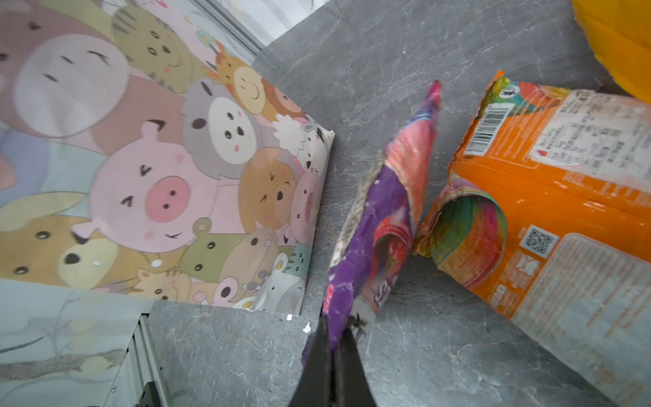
I want the one farther from the camera, the spot at pixel x=316, y=159 or the spot at pixel x=201, y=237.
spot at pixel x=316, y=159
Check: the orange packet at pixel x=565, y=211 nearer than 20cm to camera? Return a boolean.
true
From where this photo was taken, how far away is the spot at pixel x=127, y=398 (cm)? Leave out the unit.
47.3
Which has the larger depth value, the spot at pixel x=317, y=110 or the spot at pixel x=497, y=182?
spot at pixel x=317, y=110
What's the range from the camera to the spot at pixel x=542, y=377 (cm)? Leave out the unit.
11.9
